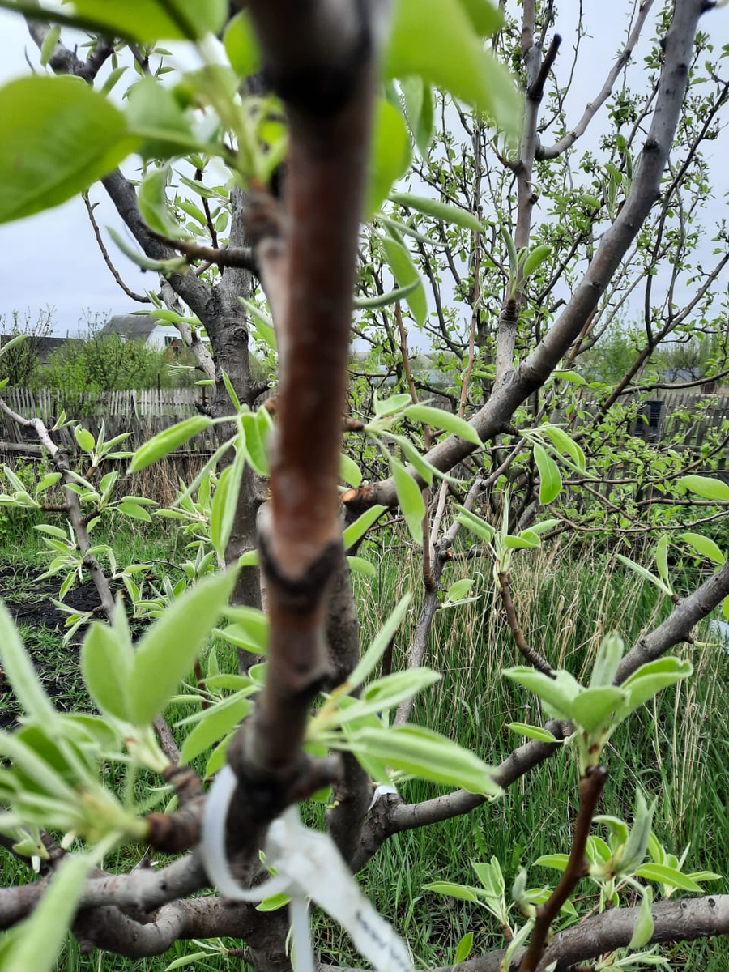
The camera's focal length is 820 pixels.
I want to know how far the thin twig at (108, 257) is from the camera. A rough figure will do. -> Approximately 6 ft
